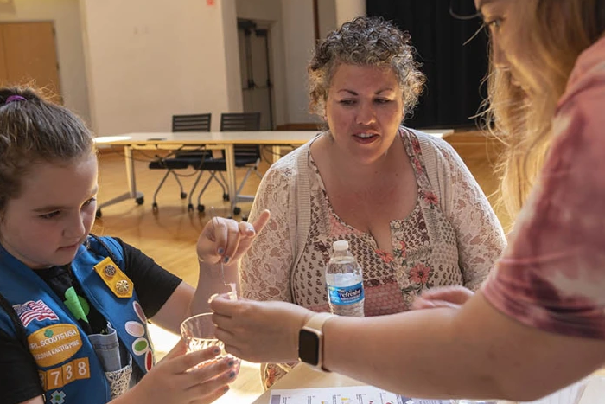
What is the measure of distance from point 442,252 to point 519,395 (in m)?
1.25

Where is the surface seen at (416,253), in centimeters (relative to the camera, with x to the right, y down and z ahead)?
(33, 15, 193)

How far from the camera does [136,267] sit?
1.58 metres

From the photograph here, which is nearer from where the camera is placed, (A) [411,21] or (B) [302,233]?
(B) [302,233]

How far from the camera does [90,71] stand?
35.1 feet

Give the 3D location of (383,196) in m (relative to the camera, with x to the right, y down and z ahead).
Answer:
(0.24, -0.02, 2.00)

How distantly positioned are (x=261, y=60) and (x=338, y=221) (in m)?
12.0

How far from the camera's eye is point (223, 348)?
105cm

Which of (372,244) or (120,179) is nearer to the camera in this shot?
(372,244)

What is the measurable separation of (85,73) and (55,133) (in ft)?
39.6

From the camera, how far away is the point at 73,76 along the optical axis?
12.3 meters

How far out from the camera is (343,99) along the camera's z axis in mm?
2010

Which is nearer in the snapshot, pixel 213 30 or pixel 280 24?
pixel 213 30

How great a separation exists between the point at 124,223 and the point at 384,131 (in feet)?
16.5

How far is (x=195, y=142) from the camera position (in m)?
6.27

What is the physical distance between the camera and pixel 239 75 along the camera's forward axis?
11.2m

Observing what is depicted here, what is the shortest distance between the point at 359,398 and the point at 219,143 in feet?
16.6

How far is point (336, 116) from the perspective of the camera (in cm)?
201

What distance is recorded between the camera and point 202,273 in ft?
5.09

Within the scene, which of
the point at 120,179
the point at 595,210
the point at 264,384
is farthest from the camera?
the point at 120,179

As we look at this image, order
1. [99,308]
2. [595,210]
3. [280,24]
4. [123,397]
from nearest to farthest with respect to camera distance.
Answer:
[595,210]
[123,397]
[99,308]
[280,24]

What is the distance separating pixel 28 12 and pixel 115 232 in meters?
7.51

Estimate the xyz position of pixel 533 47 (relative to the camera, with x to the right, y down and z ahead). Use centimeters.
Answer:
(28, -19, 80)
